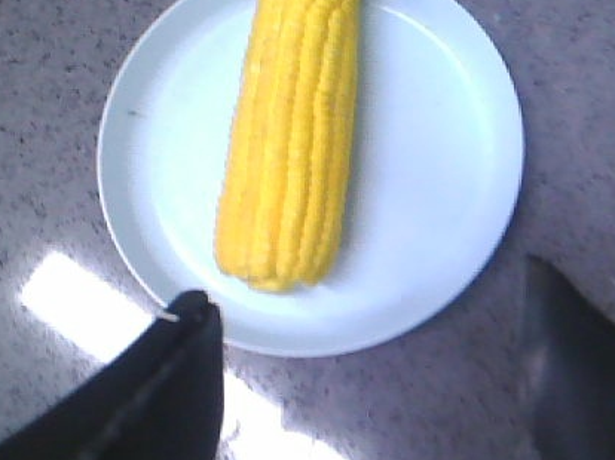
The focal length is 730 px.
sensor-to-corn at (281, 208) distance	28.5 cm
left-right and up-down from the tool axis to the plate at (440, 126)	right 3.2 cm, down 4.1 cm
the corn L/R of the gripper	left
